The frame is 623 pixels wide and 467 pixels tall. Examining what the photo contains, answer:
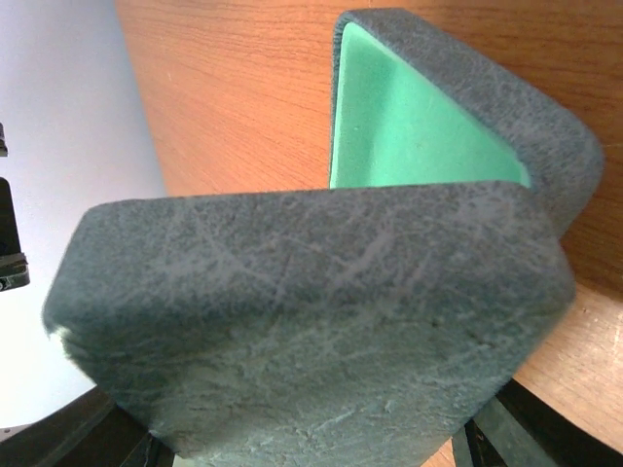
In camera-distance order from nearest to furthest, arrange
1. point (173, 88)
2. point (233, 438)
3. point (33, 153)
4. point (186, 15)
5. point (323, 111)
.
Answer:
point (233, 438)
point (323, 111)
point (186, 15)
point (173, 88)
point (33, 153)

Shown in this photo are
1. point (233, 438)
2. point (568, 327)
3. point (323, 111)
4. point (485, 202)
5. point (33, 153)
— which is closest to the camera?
point (485, 202)

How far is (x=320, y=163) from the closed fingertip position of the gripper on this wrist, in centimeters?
10.7

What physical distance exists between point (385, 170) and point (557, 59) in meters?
0.059

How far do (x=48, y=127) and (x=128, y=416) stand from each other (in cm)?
66.7

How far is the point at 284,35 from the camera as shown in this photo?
0.559ft

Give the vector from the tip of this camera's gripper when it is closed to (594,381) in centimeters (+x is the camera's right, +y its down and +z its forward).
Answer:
(7.2, 0.6, 0.2)

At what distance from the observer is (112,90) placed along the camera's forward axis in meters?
0.598

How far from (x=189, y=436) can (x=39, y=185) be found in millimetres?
687

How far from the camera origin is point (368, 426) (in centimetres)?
7.5

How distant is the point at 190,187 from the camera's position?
1.532 ft

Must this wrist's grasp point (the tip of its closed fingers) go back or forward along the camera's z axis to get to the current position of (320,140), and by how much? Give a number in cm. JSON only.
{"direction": "forward", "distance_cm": 7.9}

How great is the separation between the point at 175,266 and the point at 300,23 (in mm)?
143

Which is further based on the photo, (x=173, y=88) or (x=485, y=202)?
(x=173, y=88)

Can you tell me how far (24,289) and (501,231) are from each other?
812 millimetres

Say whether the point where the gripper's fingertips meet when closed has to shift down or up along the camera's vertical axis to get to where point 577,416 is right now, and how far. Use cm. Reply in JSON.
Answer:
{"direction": "down", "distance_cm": 1.9}

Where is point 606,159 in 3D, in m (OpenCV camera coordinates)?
(0.062, -0.015, 0.079)

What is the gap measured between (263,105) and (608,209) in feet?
0.569

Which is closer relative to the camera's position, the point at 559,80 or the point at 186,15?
the point at 559,80

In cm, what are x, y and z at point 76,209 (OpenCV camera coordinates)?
(-40.5, -3.8, 65.2)

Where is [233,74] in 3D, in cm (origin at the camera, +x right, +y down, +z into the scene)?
(-4.9, -9.8, 23.6)

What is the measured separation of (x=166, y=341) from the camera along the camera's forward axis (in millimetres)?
47

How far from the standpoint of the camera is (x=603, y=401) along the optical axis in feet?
0.320

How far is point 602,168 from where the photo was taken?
79mm

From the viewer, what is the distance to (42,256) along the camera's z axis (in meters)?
0.657

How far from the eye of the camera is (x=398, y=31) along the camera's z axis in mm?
100

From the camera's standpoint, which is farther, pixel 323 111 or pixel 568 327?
pixel 323 111
